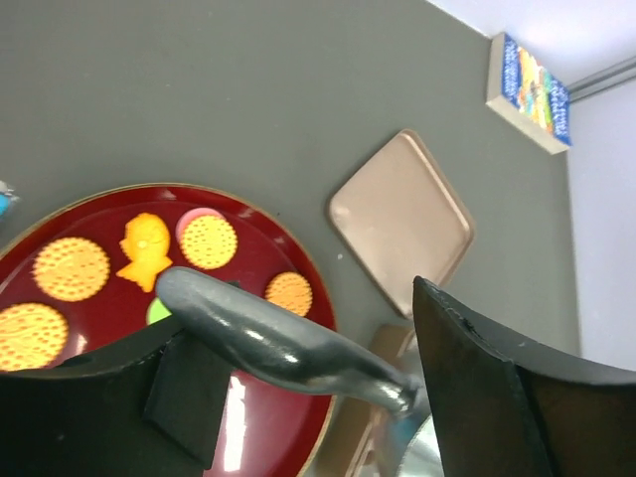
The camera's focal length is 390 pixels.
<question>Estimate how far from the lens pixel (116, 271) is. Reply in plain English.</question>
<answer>The distance from the camera to pixel (116, 271) is 31.2 cm.</answer>
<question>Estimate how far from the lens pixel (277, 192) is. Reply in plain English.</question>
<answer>The distance from the camera to pixel (277, 192) is 40.5 cm.</answer>
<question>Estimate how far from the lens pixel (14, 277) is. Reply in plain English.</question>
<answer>The distance from the camera to pixel (14, 277) is 27.5 cm.</answer>
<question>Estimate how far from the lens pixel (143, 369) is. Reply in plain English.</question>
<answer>The distance from the camera to pixel (143, 369) is 7.8 cm.</answer>
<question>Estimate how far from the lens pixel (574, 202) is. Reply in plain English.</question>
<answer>The distance from the camera to pixel (574, 202) is 74.0 cm.</answer>
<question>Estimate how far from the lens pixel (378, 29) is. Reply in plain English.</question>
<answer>The distance from the camera to pixel (378, 29) is 51.4 cm.</answer>
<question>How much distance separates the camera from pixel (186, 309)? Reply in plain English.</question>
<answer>The distance from the camera to pixel (186, 309) comes out to 10.4 cm.</answer>
